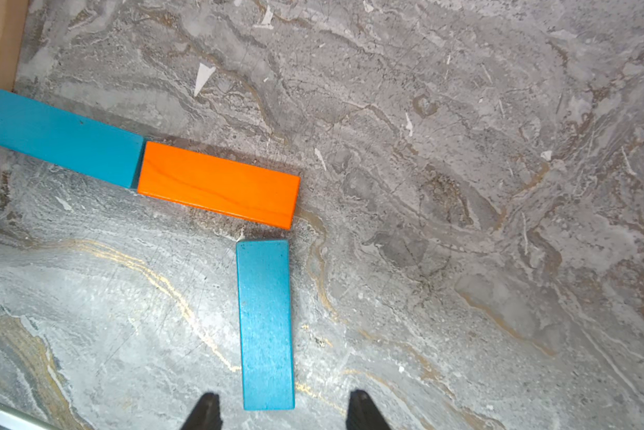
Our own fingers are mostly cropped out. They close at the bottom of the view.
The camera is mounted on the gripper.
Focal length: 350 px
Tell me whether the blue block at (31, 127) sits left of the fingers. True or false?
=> True.
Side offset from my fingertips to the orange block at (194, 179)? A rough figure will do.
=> Left by 2 in.
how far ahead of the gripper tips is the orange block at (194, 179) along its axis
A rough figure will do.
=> 5 in.
